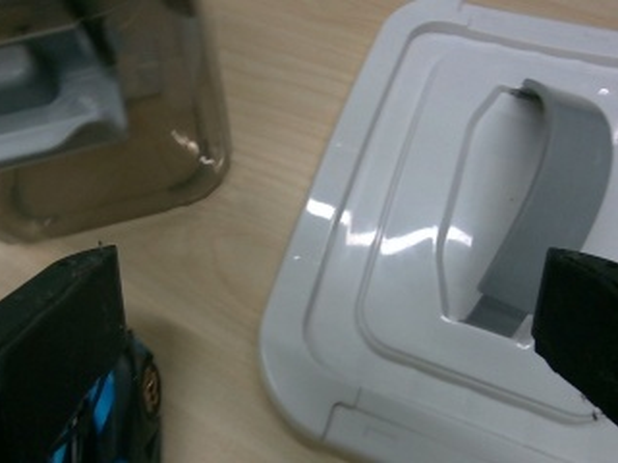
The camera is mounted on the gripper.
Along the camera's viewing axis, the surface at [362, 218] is 19.2 cm out.
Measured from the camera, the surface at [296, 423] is 16.0 cm away.
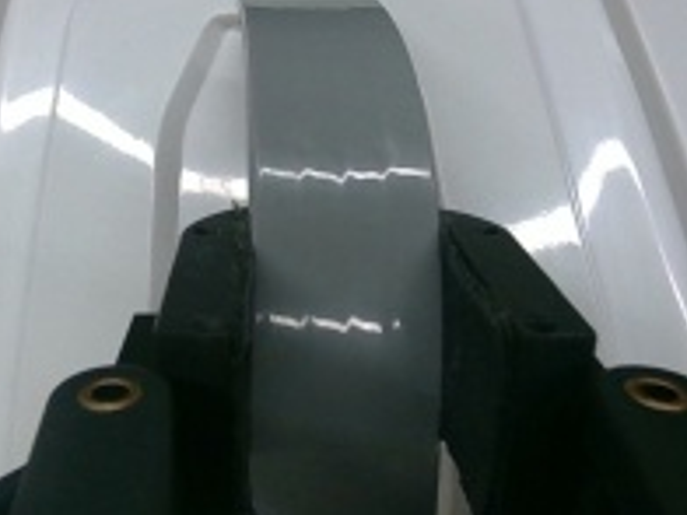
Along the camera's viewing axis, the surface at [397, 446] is 8.8 cm out.
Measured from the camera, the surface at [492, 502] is 7.8 cm away.
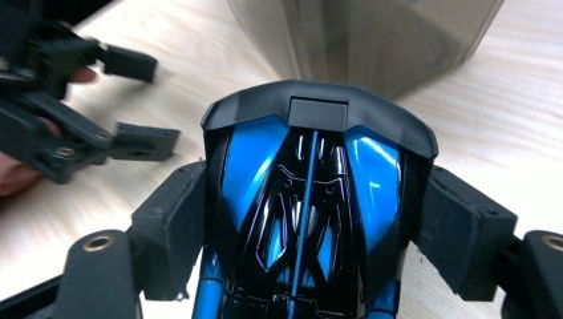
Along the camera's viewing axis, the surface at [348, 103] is 8.0 cm out.
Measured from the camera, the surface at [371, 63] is 15.7 cm away.
